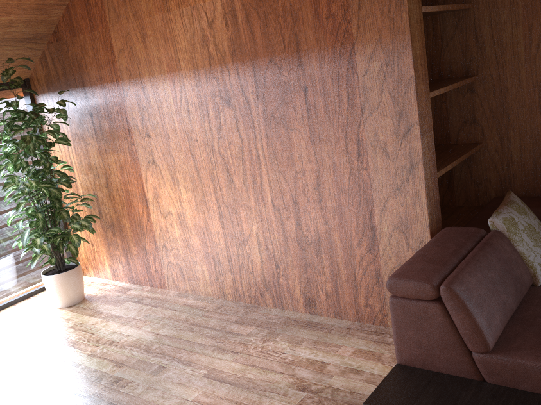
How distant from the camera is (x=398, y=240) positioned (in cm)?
273

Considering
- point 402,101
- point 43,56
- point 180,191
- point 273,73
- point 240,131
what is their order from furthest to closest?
point 43,56, point 180,191, point 240,131, point 273,73, point 402,101

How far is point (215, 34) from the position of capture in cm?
304

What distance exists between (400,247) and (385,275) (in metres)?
0.19

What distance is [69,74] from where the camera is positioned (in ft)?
12.8

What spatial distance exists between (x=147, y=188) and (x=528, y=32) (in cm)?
243

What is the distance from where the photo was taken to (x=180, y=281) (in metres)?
3.84

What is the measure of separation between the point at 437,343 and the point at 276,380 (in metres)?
0.83

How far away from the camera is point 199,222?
3.55 m

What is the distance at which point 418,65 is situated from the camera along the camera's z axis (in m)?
2.47

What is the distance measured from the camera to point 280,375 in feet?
8.69

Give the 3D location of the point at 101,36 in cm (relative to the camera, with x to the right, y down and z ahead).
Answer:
(-106, -104, 360)

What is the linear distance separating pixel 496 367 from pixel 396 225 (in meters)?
0.89

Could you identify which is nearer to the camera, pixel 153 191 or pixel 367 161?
pixel 367 161

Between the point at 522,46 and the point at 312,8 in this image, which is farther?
the point at 522,46

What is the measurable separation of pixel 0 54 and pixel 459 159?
2.97 meters

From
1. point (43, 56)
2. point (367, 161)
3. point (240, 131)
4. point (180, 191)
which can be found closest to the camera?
point (367, 161)

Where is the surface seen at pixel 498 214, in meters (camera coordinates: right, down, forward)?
(1.02, 0.05, 2.51)

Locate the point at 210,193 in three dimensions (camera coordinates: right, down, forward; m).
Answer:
(-0.36, -0.06, 3.42)

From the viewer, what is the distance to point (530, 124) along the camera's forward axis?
9.87 ft

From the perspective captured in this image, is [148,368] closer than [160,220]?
Yes

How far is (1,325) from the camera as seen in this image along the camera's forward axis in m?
3.82

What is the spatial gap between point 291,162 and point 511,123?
1.22 m
